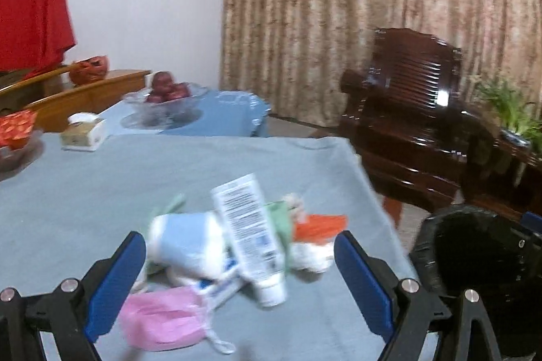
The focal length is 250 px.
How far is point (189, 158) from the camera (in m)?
0.51
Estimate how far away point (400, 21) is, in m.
1.37
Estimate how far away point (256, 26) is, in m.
2.16
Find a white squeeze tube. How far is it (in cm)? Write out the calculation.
Location: (251, 239)
Endpoints: (233, 251), (276, 234)
Apparent span = √((276 − 233)² + (251 − 234)²) = 46 px
Actual span ≈ 4.7 cm
Distance = focal length × actual span ÷ apparent span = 250 × 4.7 ÷ 46 = 25.5 cm
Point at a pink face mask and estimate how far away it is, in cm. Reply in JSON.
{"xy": [161, 321], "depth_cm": 18.2}
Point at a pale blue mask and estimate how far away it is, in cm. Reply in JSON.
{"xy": [190, 239], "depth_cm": 22.9}
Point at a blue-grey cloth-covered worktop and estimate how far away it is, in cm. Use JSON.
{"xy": [55, 227], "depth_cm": 31.3}
